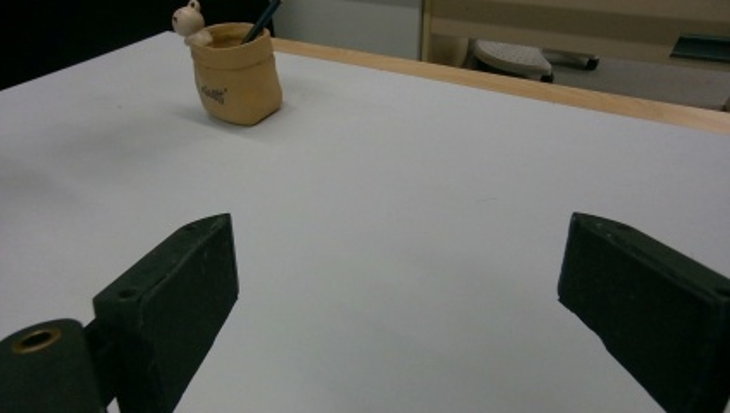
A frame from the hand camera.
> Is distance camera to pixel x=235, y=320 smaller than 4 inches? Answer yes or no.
no
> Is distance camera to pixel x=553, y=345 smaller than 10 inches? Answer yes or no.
yes
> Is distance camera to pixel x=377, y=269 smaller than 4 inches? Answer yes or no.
no
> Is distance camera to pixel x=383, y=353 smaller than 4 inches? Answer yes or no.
no
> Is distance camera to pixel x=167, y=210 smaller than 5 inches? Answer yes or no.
no
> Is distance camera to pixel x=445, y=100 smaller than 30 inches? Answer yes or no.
yes
